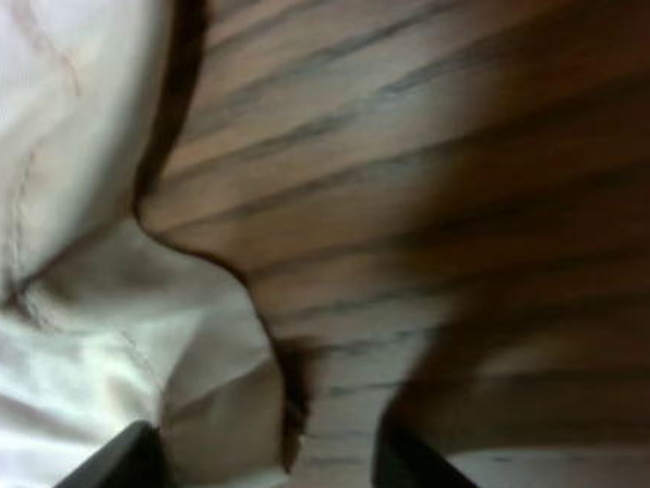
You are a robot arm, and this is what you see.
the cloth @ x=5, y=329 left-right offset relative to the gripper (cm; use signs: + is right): -6.0
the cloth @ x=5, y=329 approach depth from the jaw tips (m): 0.024
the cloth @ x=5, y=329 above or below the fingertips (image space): above
